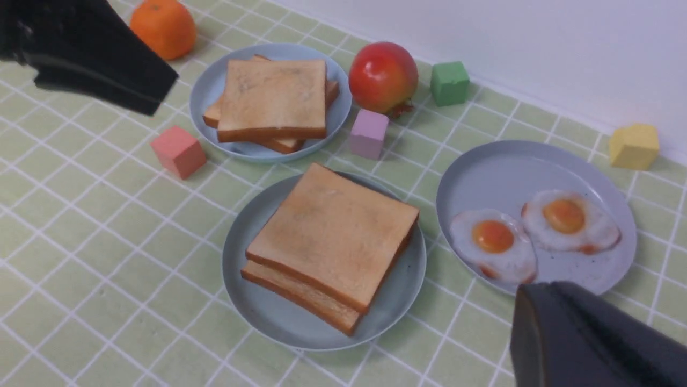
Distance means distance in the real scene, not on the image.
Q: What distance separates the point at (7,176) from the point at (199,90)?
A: 8.7 inches
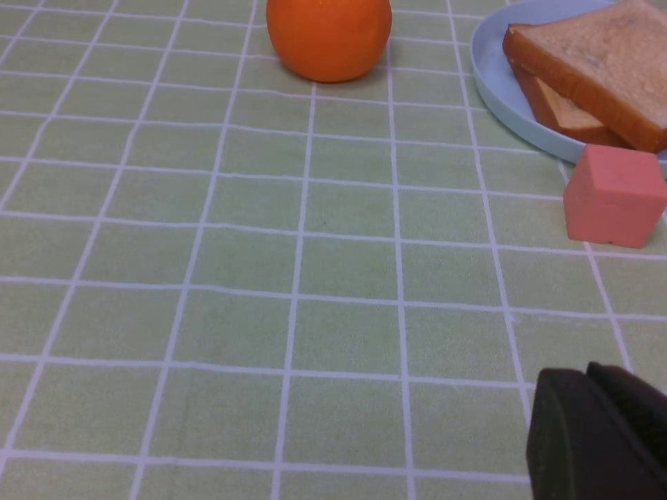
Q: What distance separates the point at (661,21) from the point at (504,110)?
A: 5.5 inches
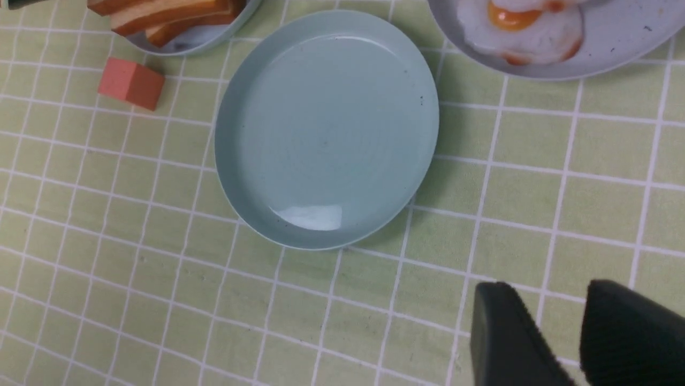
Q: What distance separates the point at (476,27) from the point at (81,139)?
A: 15.2 inches
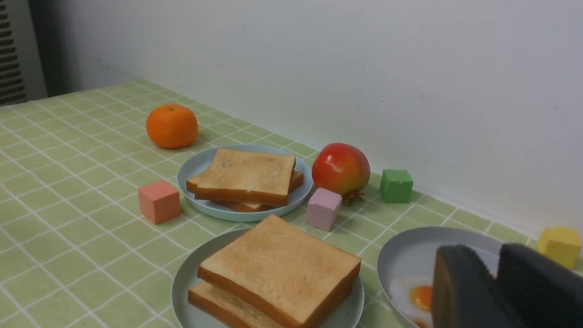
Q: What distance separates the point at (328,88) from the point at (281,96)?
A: 4.0 inches
